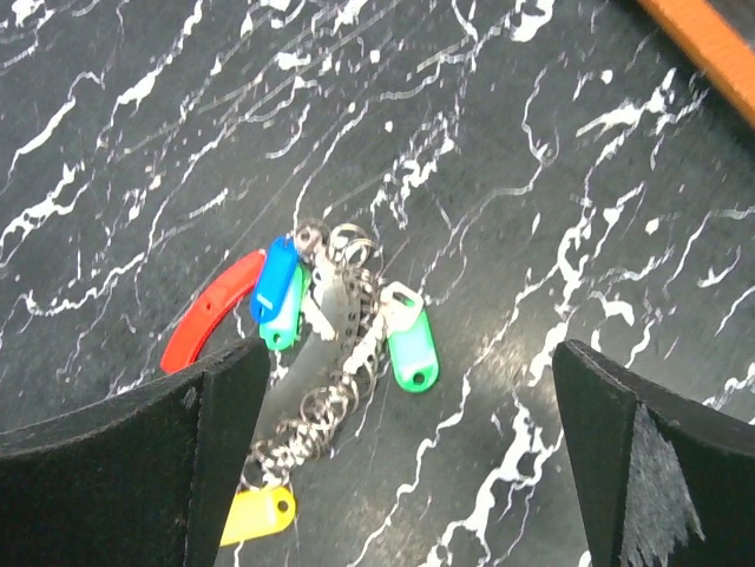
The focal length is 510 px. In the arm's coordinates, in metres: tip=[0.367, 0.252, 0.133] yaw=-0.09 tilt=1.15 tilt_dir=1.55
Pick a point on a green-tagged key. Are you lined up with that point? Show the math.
Green-tagged key: at (278, 331)
Spot straight below the gripper: (450, 384)
Gap right in the image ≈ -0.091 m
Gap up in the image ≈ 0.029 m
Image right, in the arm's axes = (cos(yaw), sin(yaw)) = (cos(-0.09), sin(-0.09)) = (0.996, -0.090)
Image up, in the arm's axes = (-sin(yaw), cos(yaw)) = (0.090, 0.996)
Move = gap right × image right + gap up × image up = -0.091 × (0.996, -0.090) + 0.029 × (0.090, 0.996) = (-0.088, 0.037) m
Target = tip + move = (0.367, 0.252) + (-0.088, 0.037) = (0.279, 0.289) m
Distance to move = √((-0.088)² + 0.037²) = 0.095 m
Lined up (within 0.02 m)? 0.095 ≥ 0.02, so no
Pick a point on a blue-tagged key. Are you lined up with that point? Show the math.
Blue-tagged key: at (282, 254)
Spot straight below the gripper: (450, 384)
Gap right in the image ≈ -0.086 m
Gap up in the image ≈ 0.068 m
Image right, in the arm's axes = (cos(yaw), sin(yaw)) = (cos(-0.09), sin(-0.09)) = (0.996, -0.090)
Image up, in the arm's axes = (-sin(yaw), cos(yaw)) = (0.090, 0.996)
Move = gap right × image right + gap up × image up = -0.086 × (0.996, -0.090) + 0.068 × (0.090, 0.996) = (-0.080, 0.075) m
Target = tip + move = (0.367, 0.252) + (-0.080, 0.075) = (0.287, 0.327) m
Distance to move = √((-0.080)² + 0.075²) = 0.110 m
Lined up (within 0.02 m)? 0.110 ≥ 0.02, so no
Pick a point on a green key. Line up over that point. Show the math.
Green key: at (411, 343)
Spot straight below the gripper: (450, 384)
Gap right in the image ≈ -0.018 m
Gap up in the image ≈ 0.019 m
Image right, in the arm's axes = (cos(yaw), sin(yaw)) = (cos(-0.09), sin(-0.09)) = (0.996, -0.090)
Image up, in the arm's axes = (-sin(yaw), cos(yaw)) = (0.090, 0.996)
Move = gap right × image right + gap up × image up = -0.018 × (0.996, -0.090) + 0.019 × (0.090, 0.996) = (-0.016, 0.021) m
Target = tip + move = (0.367, 0.252) + (-0.016, 0.021) = (0.351, 0.273) m
Distance to move = √((-0.016)² + 0.021²) = 0.026 m
Lined up to begin with (within 0.02 m)? 0.026 ≥ 0.02, so no
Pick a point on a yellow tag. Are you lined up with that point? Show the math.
Yellow tag: at (262, 513)
Spot straight below the gripper: (450, 384)
Gap right in the image ≈ -0.095 m
Gap up in the image ≈ -0.062 m
Image right, in the arm's axes = (cos(yaw), sin(yaw)) = (cos(-0.09), sin(-0.09)) = (0.996, -0.090)
Image up, in the arm's axes = (-sin(yaw), cos(yaw)) = (0.090, 0.996)
Move = gap right × image right + gap up × image up = -0.095 × (0.996, -0.090) + (-0.062) × (0.090, 0.996) = (-0.100, -0.053) m
Target = tip + move = (0.367, 0.252) + (-0.100, -0.053) = (0.267, 0.199) m
Distance to move = √((-0.100)² + (-0.053)²) = 0.113 m
Lined up (within 0.02 m)? 0.113 ≥ 0.02, so no
